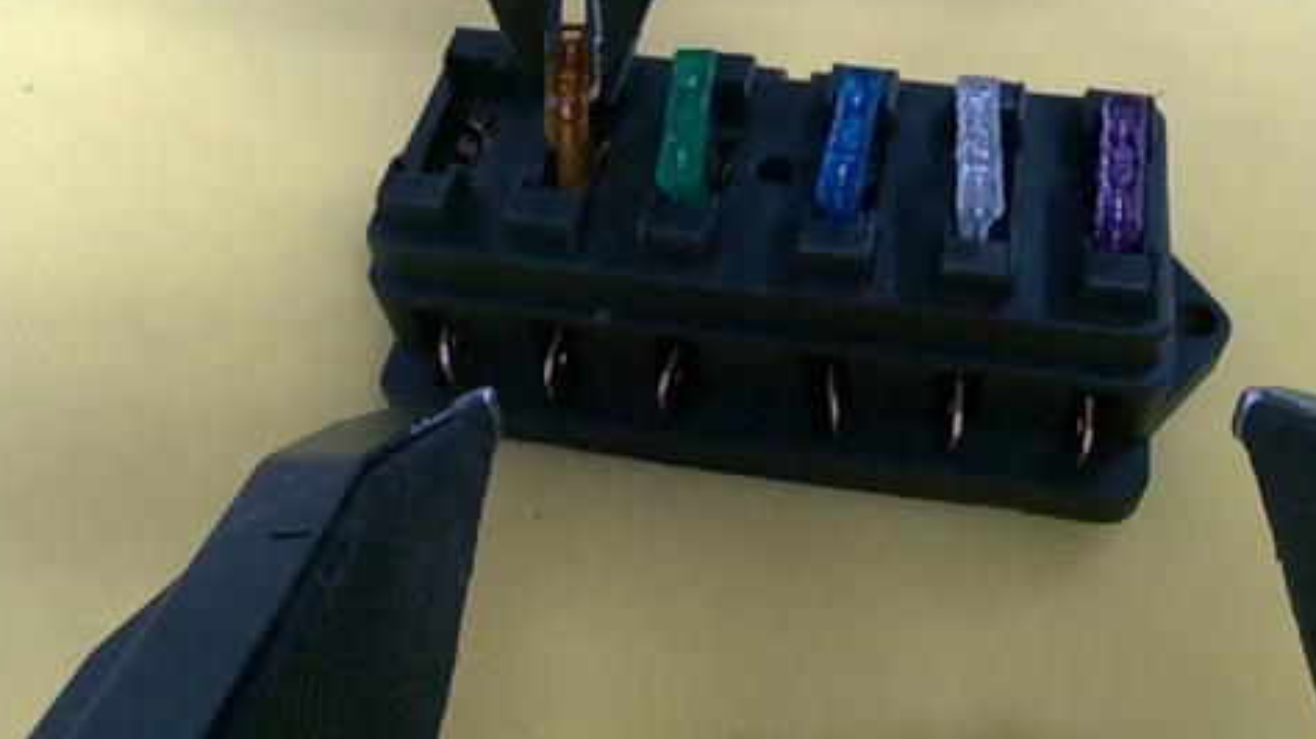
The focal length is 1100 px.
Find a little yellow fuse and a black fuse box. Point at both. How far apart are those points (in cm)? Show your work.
Little yellow fuse: pixel (684, 162), depth ≈ 12.2 cm
Black fuse box: pixel (745, 334), depth ≈ 12.3 cm
Gap in the image plane ≈ 2.0 cm
Depth gap = 12.3 - 12.2 = 0.1 cm
Distance = sqrt(gap in the image plane^2 + depth gap^2) = sqrt(2.0^2 + 0.1^2) = 2.0 cm
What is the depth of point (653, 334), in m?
0.125
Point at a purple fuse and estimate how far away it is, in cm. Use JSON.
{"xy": [1128, 112], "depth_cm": 12.9}
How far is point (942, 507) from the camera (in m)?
0.135
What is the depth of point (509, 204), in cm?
12.2
